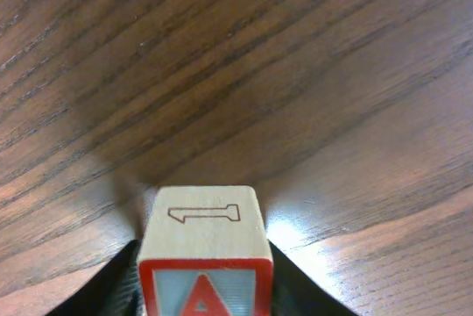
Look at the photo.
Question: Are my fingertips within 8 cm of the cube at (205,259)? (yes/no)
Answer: Yes.

